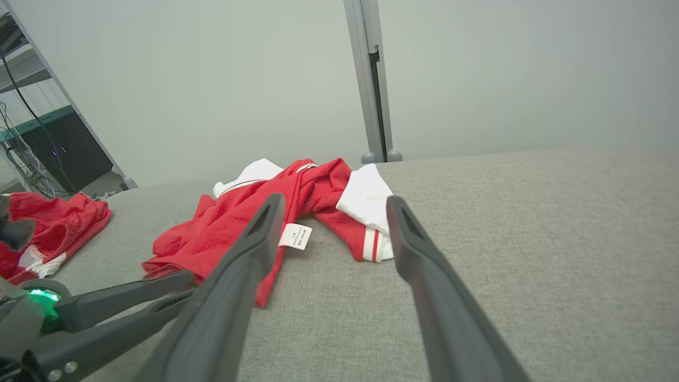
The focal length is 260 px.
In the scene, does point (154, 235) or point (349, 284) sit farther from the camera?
point (154, 235)

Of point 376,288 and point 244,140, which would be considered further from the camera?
point 244,140

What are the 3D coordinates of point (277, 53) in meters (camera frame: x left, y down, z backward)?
(0.147, -0.324, -0.619)

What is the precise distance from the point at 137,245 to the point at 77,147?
194.5 centimetres

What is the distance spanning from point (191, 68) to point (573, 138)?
0.957 m

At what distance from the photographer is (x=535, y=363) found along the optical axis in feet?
0.508

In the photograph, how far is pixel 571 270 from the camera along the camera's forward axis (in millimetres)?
197

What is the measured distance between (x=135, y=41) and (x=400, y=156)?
784 millimetres

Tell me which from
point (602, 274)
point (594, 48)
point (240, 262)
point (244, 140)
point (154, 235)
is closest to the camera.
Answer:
point (240, 262)

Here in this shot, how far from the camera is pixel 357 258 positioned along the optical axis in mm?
245

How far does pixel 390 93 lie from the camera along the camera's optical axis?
612mm

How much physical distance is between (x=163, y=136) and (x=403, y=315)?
93.8 centimetres

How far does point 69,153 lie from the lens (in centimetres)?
159.5

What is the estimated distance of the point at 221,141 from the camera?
80.1cm

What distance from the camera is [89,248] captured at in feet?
1.241

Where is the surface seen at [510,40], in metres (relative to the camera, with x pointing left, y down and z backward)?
(-0.339, -0.293, -0.499)

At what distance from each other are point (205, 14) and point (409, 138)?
22.82 inches

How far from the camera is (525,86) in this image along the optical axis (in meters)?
0.536

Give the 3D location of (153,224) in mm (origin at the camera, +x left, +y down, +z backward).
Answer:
(285, 56, -392)

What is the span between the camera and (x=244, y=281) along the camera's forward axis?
0.233 ft

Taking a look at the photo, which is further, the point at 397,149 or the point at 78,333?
the point at 397,149

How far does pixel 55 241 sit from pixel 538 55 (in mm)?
899

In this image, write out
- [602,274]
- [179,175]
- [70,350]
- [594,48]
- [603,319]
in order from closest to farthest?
[70,350], [603,319], [602,274], [594,48], [179,175]
